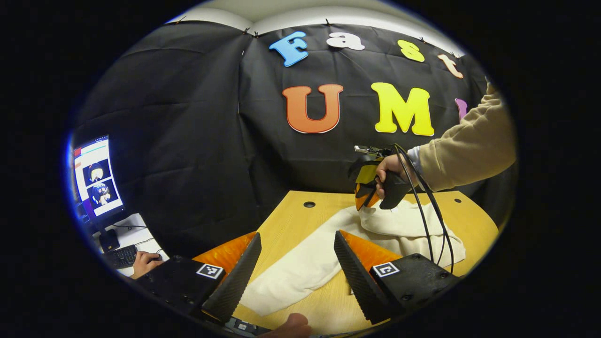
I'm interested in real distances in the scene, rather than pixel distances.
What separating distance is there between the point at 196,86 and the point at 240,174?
0.590 m

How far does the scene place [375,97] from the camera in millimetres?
549

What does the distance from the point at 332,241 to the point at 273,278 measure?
0.648 ft

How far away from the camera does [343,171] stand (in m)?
0.683

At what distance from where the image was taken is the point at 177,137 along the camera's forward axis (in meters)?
0.480

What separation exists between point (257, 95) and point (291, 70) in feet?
0.785

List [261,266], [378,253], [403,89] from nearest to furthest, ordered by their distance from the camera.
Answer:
[378,253] → [261,266] → [403,89]

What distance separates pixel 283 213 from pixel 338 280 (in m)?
0.359

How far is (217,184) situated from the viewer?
0.671 metres

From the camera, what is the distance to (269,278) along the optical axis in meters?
0.247

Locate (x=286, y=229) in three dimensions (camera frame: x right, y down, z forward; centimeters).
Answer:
(-4.4, 21.3, 45.1)

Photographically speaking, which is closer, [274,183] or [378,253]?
[378,253]

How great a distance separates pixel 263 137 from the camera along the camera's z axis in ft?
2.381

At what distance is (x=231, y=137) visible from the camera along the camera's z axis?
0.701 m

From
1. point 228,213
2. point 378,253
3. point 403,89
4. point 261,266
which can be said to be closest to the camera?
point 378,253

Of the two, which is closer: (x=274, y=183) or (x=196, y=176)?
(x=196, y=176)

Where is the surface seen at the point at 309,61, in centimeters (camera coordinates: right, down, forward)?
(5.0, -66.7, 58.9)

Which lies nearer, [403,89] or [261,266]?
[261,266]

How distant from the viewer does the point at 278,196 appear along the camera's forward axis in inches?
33.37

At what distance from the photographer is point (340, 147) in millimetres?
660

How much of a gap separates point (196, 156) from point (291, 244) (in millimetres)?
585

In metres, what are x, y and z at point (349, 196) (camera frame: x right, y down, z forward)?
(0.233, 0.134, 0.673)

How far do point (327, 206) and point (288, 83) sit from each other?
0.702 metres
